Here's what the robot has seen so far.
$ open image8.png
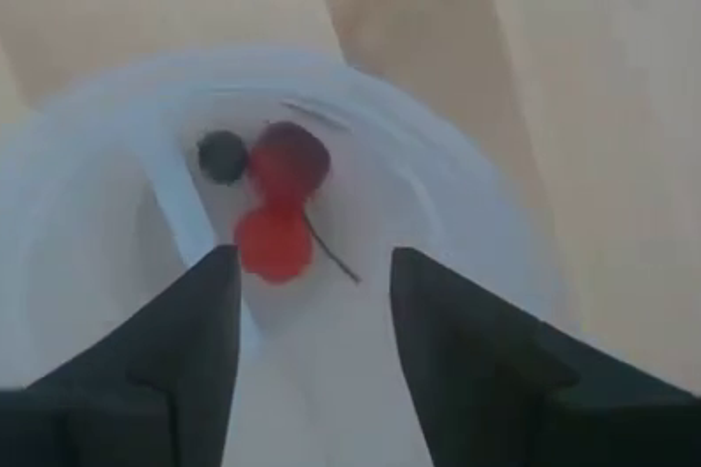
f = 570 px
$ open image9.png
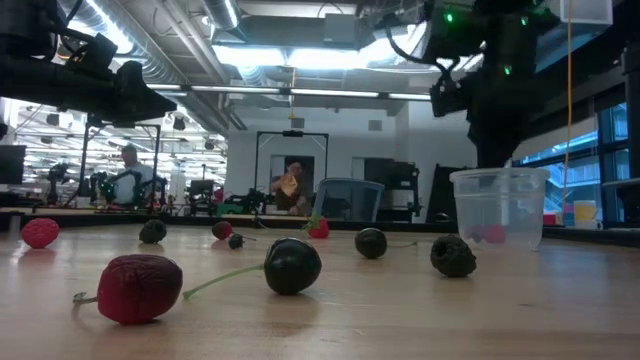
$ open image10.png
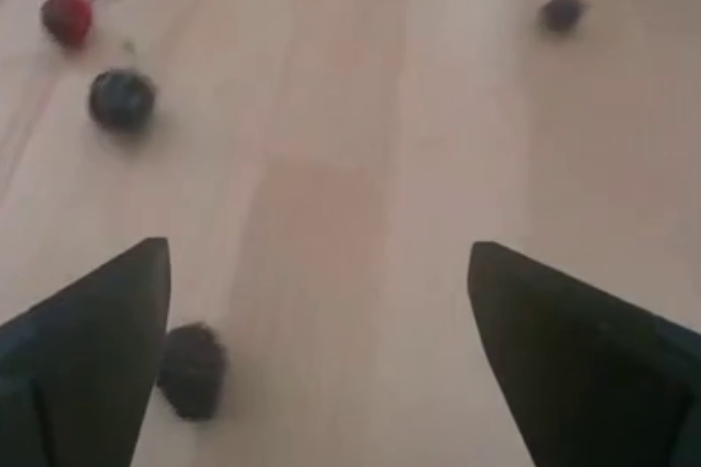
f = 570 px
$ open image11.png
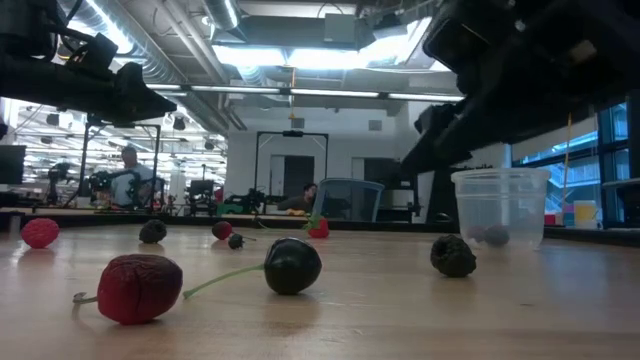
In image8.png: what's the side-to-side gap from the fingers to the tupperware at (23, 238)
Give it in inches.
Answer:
It comes to 3.4 in to the left.
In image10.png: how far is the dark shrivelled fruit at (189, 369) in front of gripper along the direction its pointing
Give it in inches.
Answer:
Something like 1.5 in.
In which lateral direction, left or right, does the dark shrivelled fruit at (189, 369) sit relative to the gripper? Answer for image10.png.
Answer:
Going by the photo, left.
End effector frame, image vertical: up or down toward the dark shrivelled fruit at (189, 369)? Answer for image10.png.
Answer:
Go down to aim at the dark shrivelled fruit at (189, 369).
